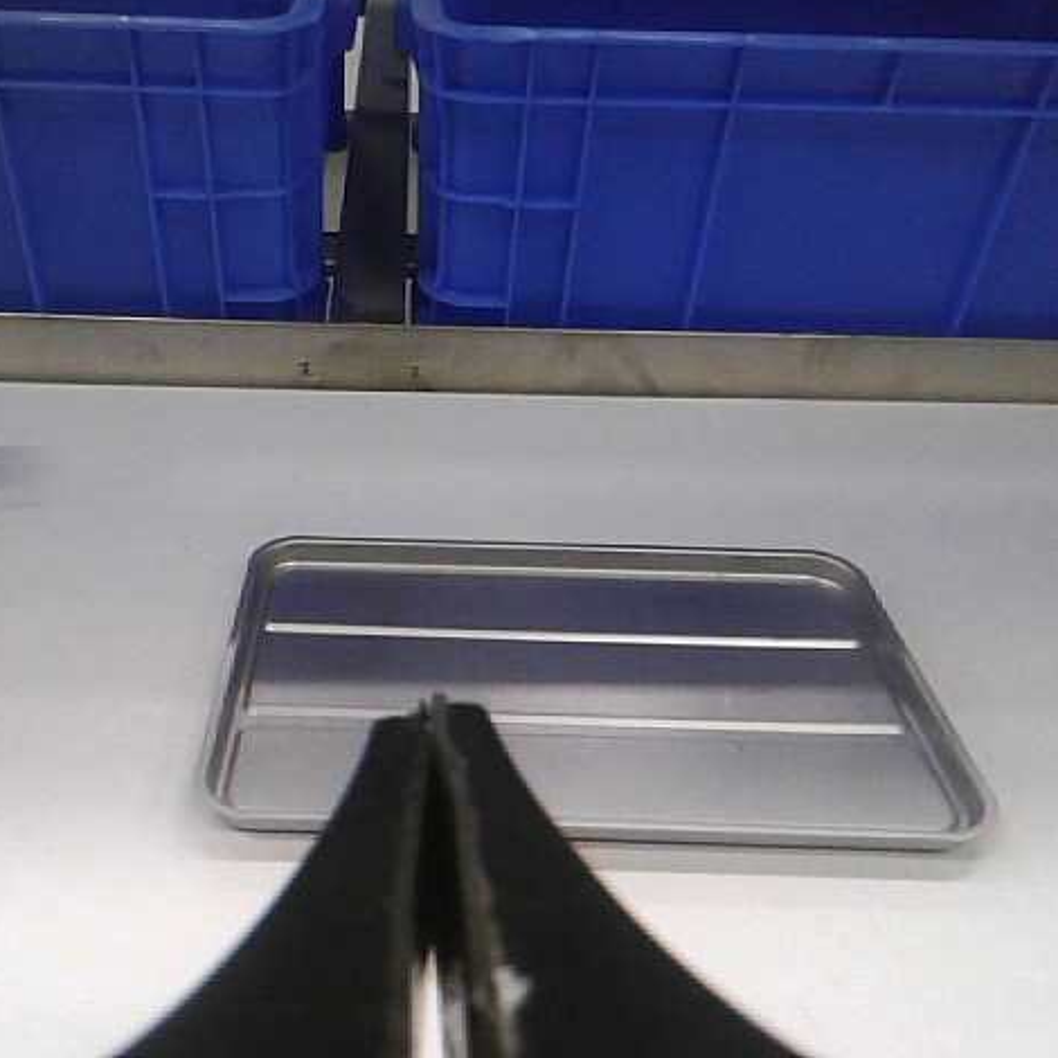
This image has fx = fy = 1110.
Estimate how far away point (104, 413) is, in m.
0.550
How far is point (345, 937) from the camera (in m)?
0.074
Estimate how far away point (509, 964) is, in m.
0.070
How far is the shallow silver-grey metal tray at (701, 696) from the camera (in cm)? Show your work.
Real size ~ 23.5 cm
Edges: (224, 683), (935, 702)
Size in the image = sqrt((935 - 224)**2 + (702 - 683)**2) = 711 px
Depth = focal length * real size / size in the image = 1110 * 23.5 / 711 = 36.7 cm
